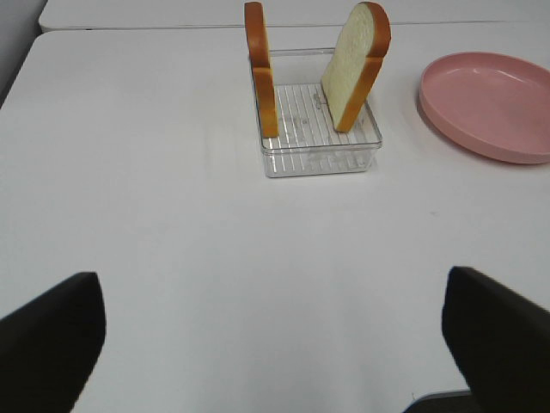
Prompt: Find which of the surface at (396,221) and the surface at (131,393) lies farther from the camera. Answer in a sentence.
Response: That would be the surface at (396,221).

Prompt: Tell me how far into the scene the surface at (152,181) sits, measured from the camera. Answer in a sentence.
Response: That's 47 cm.

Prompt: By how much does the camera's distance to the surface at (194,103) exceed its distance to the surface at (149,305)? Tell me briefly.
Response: Something like 19 cm.

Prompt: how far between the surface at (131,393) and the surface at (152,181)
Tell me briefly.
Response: Roughly 22 cm.

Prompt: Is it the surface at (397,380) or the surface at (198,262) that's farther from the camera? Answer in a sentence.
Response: The surface at (198,262) is further away.

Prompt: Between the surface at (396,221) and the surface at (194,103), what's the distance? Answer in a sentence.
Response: I'd say 30 cm.

